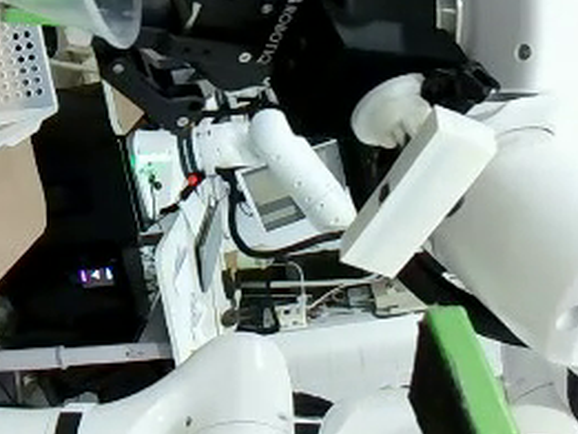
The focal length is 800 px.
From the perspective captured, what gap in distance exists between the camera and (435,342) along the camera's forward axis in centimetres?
14.3

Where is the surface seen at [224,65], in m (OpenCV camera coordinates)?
(-0.027, -0.063, 0.330)

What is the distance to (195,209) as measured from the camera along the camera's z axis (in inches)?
88.76

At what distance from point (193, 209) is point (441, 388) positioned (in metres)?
2.10

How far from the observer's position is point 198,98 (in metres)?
0.34

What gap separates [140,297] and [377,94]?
2620 mm

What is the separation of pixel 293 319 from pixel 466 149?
15.417 feet

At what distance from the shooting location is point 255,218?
9.980 feet

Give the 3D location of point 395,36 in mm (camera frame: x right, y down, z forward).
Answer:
(42, -69, 303)

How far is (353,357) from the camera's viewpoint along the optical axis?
4509 mm

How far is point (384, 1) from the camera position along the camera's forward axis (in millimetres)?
306

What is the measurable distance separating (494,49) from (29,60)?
0.58 m

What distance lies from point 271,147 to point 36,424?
1.13 metres

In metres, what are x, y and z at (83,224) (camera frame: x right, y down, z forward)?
(-0.508, 0.024, 1.941)

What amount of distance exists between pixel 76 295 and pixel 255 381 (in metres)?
2.11

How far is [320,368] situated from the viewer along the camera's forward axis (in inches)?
175.53

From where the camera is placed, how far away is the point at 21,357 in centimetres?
203.5

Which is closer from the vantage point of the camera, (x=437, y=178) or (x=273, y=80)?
(x=437, y=178)

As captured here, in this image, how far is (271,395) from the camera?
0.79 m
